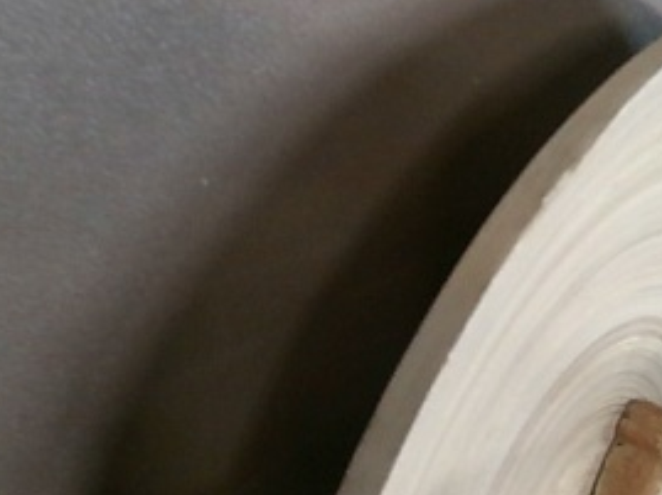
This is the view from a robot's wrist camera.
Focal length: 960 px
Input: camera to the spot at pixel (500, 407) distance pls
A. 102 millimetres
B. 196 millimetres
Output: B
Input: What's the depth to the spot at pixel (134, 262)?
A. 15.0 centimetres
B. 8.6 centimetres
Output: A
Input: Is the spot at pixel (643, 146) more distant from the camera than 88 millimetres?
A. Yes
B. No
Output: A
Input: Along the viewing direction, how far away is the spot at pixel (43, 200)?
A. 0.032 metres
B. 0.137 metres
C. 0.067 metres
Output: B
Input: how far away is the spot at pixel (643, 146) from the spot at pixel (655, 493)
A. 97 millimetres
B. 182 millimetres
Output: A
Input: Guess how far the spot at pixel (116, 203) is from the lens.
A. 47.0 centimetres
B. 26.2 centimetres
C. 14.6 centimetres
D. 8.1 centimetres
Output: C
